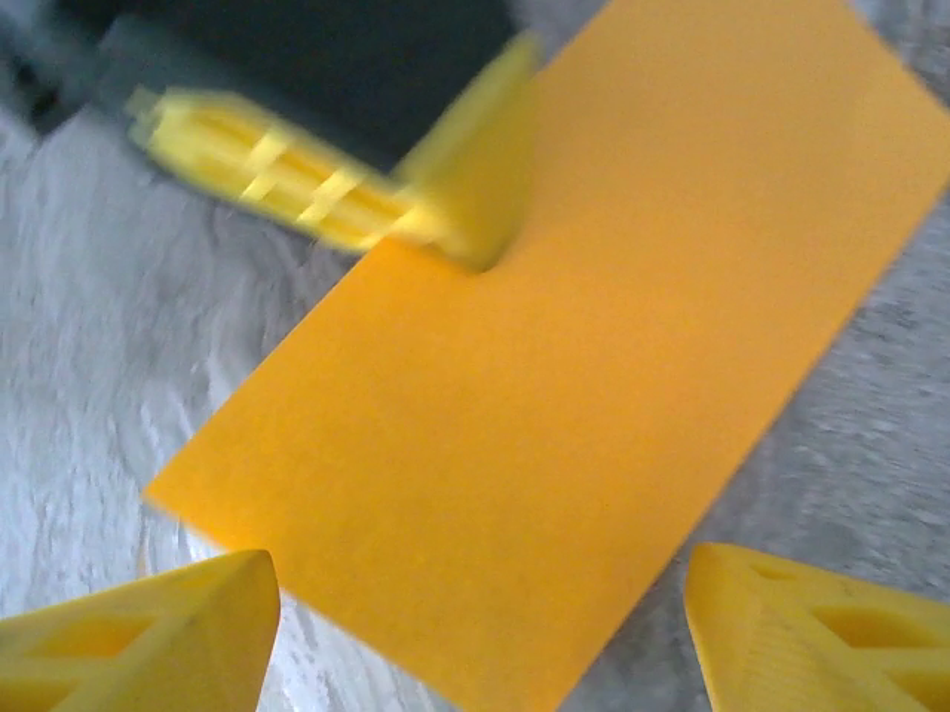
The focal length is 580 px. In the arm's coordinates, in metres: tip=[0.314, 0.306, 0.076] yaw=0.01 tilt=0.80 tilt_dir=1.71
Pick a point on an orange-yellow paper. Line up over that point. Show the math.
Orange-yellow paper: at (469, 460)
Going straight down, the gripper lands at: (496, 575)
Error right in the image ~ -0.004 m
Error up in the image ~ 0.021 m
Image right, in the arm's axes = (cos(yaw), sin(yaw)) = (cos(0.01), sin(0.01)) = (1.000, 0.010)
Image up, in the arm's axes = (-sin(yaw), cos(yaw)) = (-0.010, 1.000)
Move = error right * image right + error up * image up = -0.004 * (1.000, 0.010) + 0.021 * (-0.010, 1.000) = (-0.004, 0.021) m
Target = tip + move = (0.314, 0.306) + (-0.004, 0.021) = (0.310, 0.327) m
Distance to move = sqrt((-0.004)**2 + 0.021**2) = 0.021 m
Lined up before moving (within 0.02 m)? 0.021 >= 0.02, so no
